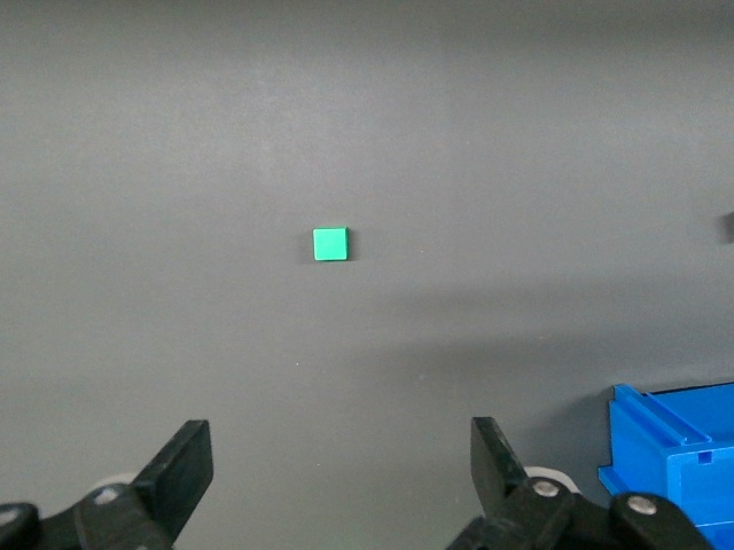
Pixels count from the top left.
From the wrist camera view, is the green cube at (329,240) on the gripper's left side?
Yes.
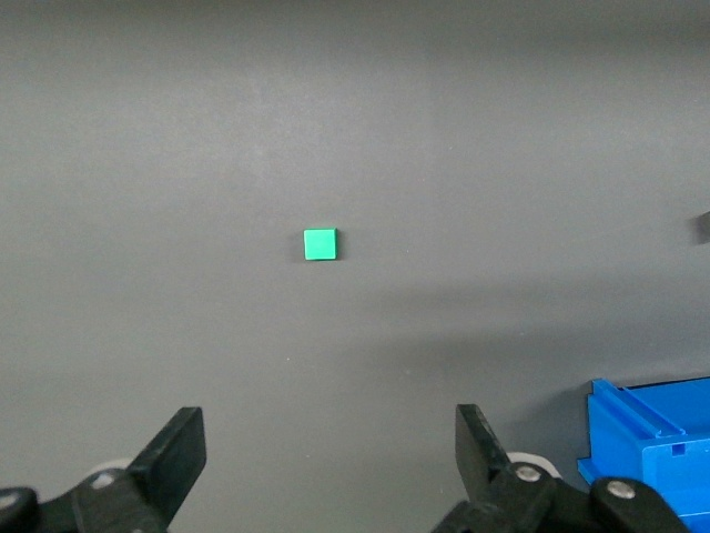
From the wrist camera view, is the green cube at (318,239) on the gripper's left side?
Yes.
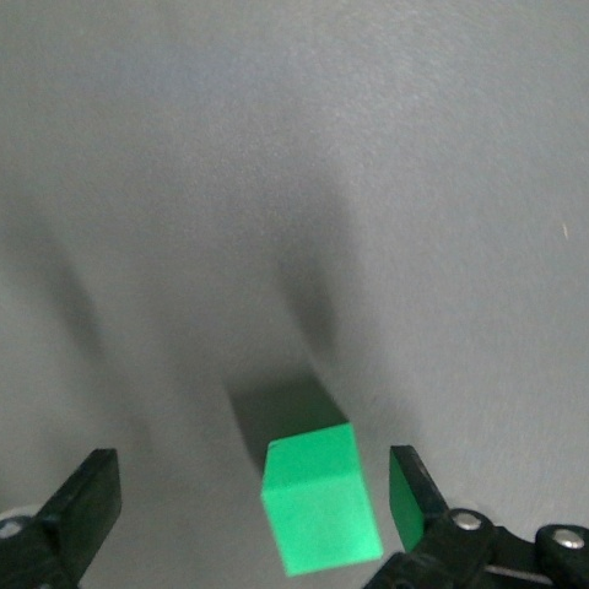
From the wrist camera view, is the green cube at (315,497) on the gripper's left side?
No.
